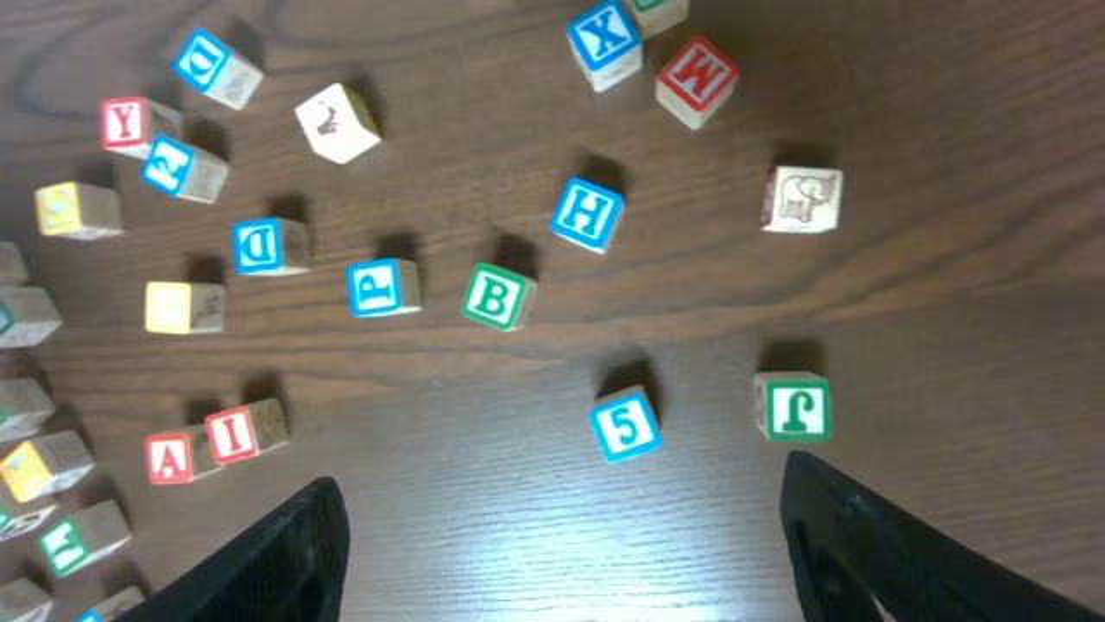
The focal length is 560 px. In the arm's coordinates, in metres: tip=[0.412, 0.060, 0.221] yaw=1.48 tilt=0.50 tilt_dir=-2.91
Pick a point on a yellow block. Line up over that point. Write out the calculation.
Yellow block: at (56, 197)
Where the gripper would land: (615, 394)
Error right in the image ≈ -0.349 m
Error up in the image ≈ 0.116 m
Image right, in the arm's axes = (cos(yaw), sin(yaw)) = (cos(1.48), sin(1.48)) = (0.091, 0.996)
Image up, in the arm's axes = (-sin(yaw), cos(yaw)) = (-0.996, 0.091)
Move = error right * image right + error up * image up = -0.349 * (0.091, 0.996) + 0.116 * (-0.996, 0.091) = (-0.147, -0.337) m
Goal = tip + move = (0.412, 0.060) + (-0.147, -0.337) = (0.265, -0.277) m
Distance to move = sqrt((-0.147)^2 + (-0.337)^2) = 0.368 m
Lined up before the move (within 0.02 m)? 0.368 >= 0.02, so no
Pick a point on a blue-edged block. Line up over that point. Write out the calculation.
Blue-edged block: at (589, 209)
Where the gripper would land: (615, 394)
Error right in the image ≈ -0.013 m
Error up in the image ≈ 0.096 m
Image right, in the arm's axes = (cos(yaw), sin(yaw)) = (cos(1.48), sin(1.48)) = (0.091, 0.996)
Image up, in the arm's axes = (-sin(yaw), cos(yaw)) = (-0.996, 0.091)
Move = error right * image right + error up * image up = -0.013 * (0.091, 0.996) + 0.096 * (-0.996, 0.091) = (-0.097, -0.004) m
Goal = tip + move = (0.412, 0.060) + (-0.097, -0.004) = (0.315, 0.056) m
Distance to move = sqrt((-0.097)^2 + (-0.004)^2) = 0.097 m
Lined up before the move (within 0.02 m)? 0.097 >= 0.02, so no
